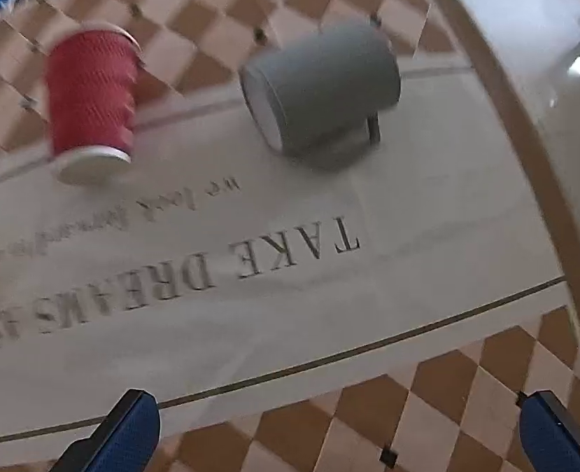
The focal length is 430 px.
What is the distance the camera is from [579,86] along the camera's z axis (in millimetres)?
1327

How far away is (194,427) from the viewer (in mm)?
286

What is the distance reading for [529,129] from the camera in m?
0.375

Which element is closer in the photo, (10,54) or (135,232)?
(135,232)

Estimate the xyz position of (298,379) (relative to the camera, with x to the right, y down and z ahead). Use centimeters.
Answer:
(0.5, 10.3, 29.9)

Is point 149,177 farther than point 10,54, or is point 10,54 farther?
point 10,54

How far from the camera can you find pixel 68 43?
11.45 inches

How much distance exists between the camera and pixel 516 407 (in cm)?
29.4

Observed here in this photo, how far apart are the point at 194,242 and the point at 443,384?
220 mm

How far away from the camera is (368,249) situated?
13.03 inches

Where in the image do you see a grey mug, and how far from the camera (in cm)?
(322, 88), 29.0 cm

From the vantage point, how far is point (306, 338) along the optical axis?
0.309 m

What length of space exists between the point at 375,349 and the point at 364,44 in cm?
22.6

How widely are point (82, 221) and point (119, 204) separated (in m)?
0.035

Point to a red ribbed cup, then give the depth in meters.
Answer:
(91,106), 0.294 meters

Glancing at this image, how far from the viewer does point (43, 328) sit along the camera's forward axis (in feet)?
0.992

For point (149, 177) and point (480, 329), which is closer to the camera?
point (480, 329)

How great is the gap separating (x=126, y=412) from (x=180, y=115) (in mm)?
308

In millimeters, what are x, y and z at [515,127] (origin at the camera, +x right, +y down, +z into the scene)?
(219, -111, 374)
